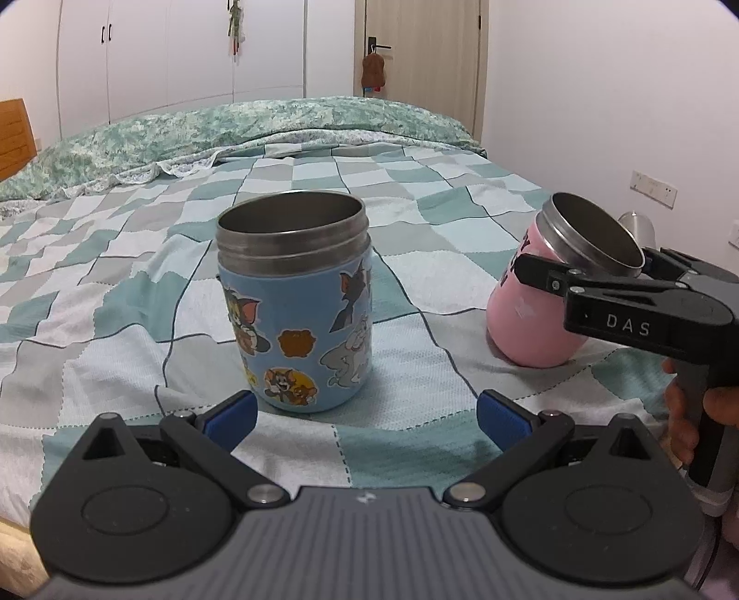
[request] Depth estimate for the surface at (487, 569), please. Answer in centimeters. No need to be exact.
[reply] about 4 centimetres
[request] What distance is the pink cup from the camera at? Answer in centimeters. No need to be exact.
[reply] about 19 centimetres
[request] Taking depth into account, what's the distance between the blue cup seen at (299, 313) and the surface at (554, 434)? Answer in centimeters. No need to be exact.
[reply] about 11 centimetres
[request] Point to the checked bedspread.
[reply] (138, 299)
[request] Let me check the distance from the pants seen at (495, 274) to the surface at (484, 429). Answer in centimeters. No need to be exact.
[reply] I can't find the pants in this picture.
